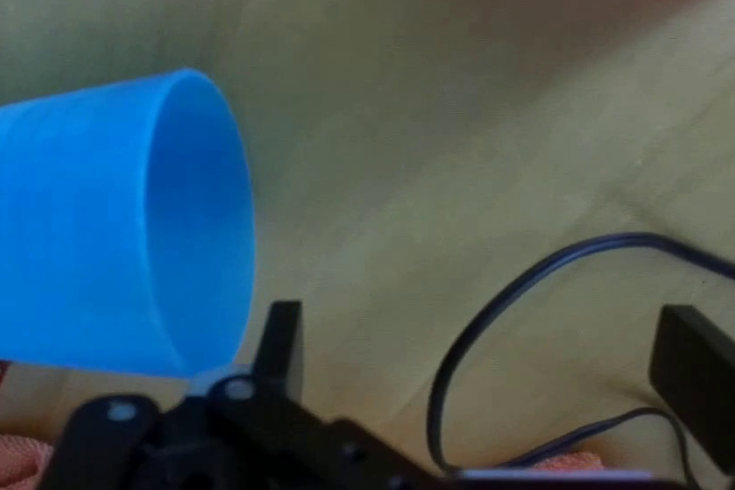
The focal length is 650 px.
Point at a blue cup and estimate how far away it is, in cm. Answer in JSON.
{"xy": [43, 218], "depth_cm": 13.2}
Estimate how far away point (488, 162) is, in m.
0.202
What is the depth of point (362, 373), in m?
0.254
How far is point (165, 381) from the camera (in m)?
0.254
